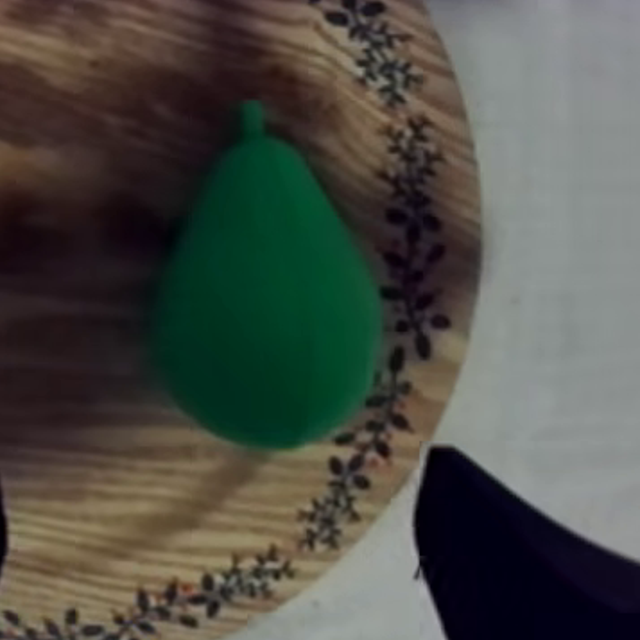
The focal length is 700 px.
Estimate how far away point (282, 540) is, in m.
0.232
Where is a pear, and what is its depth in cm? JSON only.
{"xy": [262, 305], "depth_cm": 16.6}
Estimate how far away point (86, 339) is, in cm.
21.1
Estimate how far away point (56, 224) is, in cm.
20.0
